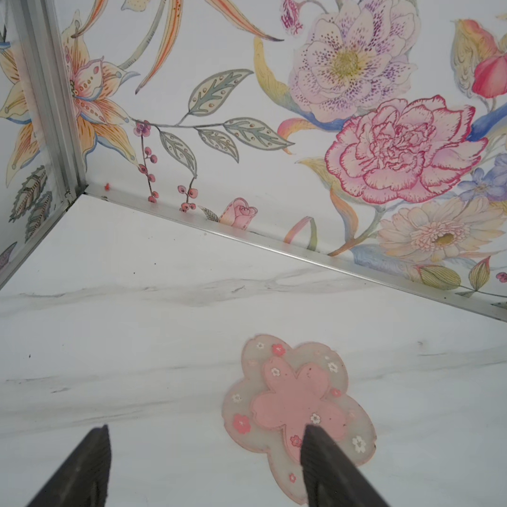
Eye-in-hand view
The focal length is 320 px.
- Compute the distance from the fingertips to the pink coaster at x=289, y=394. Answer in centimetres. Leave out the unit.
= 26.7
